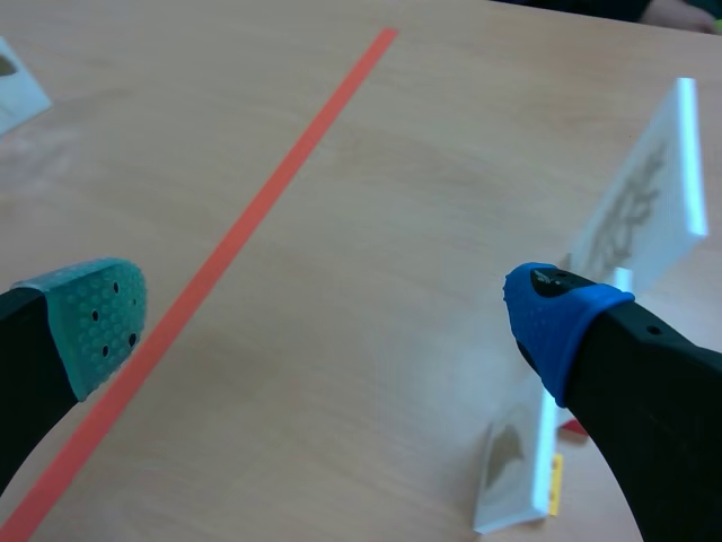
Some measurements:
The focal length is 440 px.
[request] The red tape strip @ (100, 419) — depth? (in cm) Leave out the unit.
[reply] 29.8
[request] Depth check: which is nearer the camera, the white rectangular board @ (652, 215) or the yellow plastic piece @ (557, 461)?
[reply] white rectangular board
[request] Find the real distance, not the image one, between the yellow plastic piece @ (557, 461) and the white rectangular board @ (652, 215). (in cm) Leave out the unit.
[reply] 15.4
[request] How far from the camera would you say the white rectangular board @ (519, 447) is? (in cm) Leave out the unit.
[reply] 19.5
